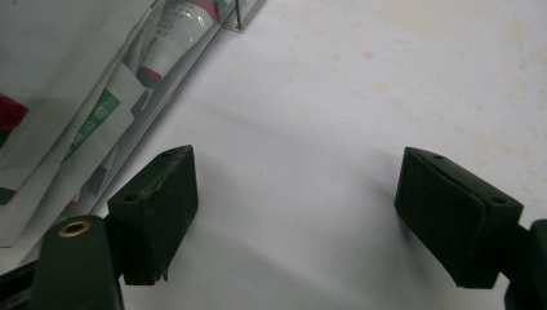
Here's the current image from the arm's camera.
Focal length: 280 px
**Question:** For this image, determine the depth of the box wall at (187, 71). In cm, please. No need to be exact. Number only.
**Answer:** 12

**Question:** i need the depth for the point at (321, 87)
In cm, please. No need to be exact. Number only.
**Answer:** 13

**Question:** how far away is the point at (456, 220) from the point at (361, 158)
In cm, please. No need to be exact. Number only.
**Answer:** 5

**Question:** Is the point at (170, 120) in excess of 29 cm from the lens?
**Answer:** No

